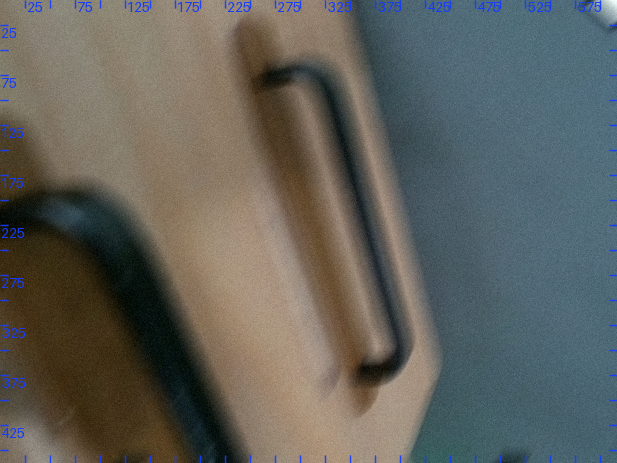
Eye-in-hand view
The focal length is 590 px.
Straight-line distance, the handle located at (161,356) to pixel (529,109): 0.285 m.
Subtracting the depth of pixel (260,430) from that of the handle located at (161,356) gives -0.090 m.
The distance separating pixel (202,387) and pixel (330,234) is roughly 0.158 m.
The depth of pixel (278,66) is 0.254 m.
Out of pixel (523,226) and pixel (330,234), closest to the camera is pixel (330,234).
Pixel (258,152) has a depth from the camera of 0.252 m.
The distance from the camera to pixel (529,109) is 0.346 m.
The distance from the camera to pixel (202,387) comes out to 0.149 m.
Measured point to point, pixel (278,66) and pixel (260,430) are 0.150 m apart.
